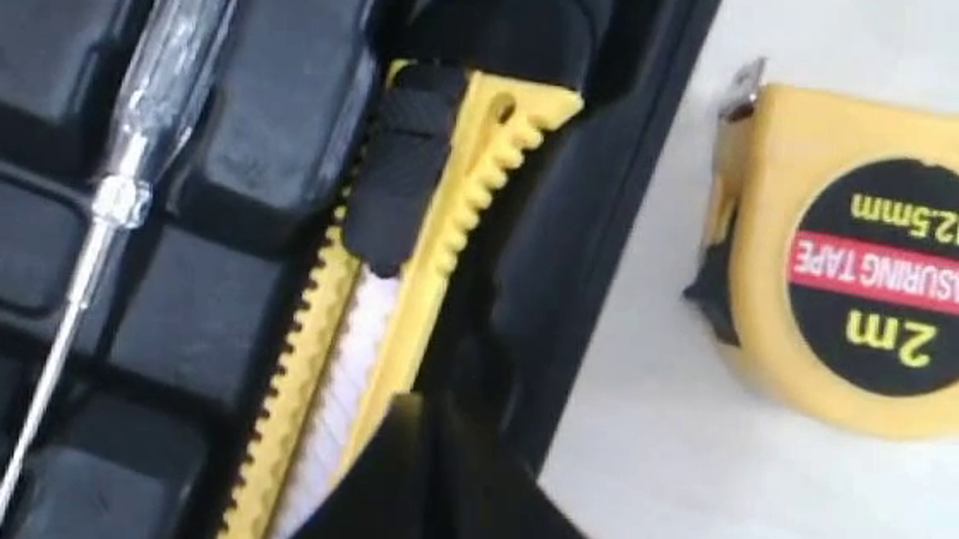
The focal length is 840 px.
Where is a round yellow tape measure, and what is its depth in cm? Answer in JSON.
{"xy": [856, 280], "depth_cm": 14.7}
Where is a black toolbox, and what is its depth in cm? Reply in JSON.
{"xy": [644, 59], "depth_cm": 14.0}
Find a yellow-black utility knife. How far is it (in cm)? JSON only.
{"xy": [414, 220], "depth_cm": 14.4}
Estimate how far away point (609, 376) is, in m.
0.167
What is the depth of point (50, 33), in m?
0.139
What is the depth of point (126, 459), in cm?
14.1
